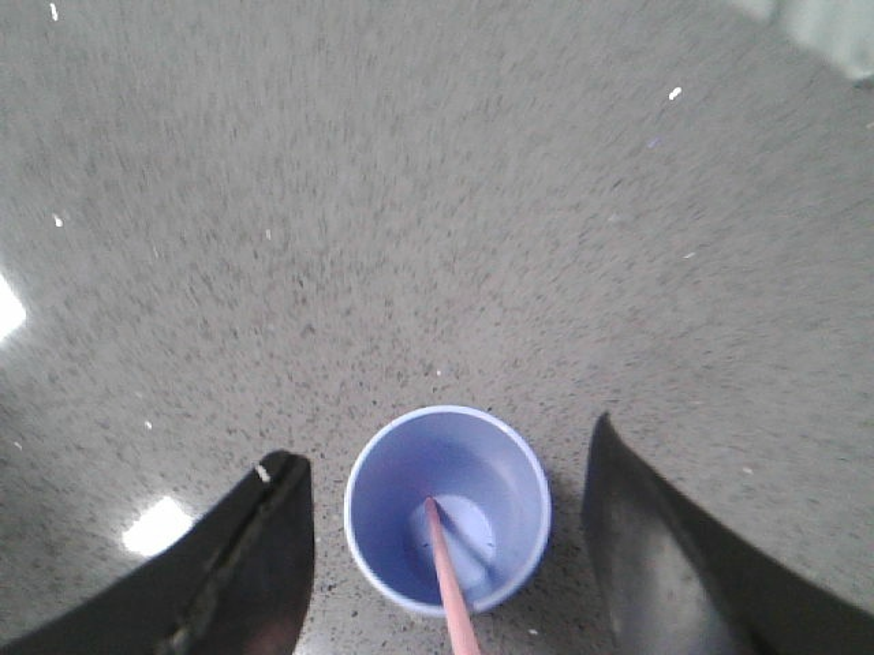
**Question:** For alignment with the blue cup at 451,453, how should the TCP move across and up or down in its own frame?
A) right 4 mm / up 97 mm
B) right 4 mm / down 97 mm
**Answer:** B) right 4 mm / down 97 mm

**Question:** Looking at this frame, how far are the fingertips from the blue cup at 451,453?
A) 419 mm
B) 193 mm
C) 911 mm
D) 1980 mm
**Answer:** B) 193 mm

